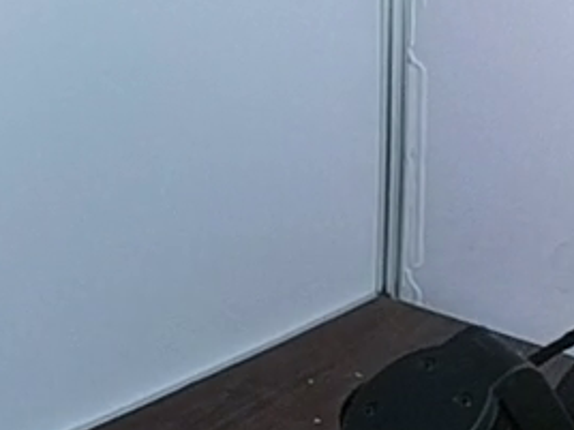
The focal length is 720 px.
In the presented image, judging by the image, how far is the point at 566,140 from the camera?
0.91 m

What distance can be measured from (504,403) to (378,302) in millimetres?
827

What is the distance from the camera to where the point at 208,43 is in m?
0.81

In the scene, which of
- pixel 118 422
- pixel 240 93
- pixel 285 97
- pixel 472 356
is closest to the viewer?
pixel 472 356

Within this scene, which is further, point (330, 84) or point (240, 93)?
point (330, 84)

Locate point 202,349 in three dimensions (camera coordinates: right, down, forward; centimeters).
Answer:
(-10.3, 16.4, 86.7)

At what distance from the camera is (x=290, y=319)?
97.7 centimetres

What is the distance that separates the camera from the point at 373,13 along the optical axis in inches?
40.28

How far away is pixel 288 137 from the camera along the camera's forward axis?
92.8 centimetres

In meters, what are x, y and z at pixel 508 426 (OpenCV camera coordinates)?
(0.076, 0.072, 0.231)

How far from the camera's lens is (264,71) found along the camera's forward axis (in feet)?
2.88

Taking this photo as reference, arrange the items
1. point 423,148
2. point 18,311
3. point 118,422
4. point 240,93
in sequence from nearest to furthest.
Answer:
point 18,311 < point 118,422 < point 240,93 < point 423,148

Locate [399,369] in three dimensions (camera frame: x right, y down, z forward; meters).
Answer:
(0.042, 0.057, 0.260)

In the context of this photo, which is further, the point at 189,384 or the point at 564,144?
the point at 564,144

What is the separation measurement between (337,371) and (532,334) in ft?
1.09

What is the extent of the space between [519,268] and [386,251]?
22.2cm

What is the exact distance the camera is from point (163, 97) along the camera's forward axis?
77.6 cm

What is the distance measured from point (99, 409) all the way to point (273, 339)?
269 millimetres

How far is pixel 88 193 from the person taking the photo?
724mm

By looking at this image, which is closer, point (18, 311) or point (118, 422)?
point (18, 311)

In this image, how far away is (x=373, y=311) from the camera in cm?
102.1

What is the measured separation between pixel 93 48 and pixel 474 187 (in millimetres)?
586

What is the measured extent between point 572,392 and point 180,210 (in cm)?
58.6
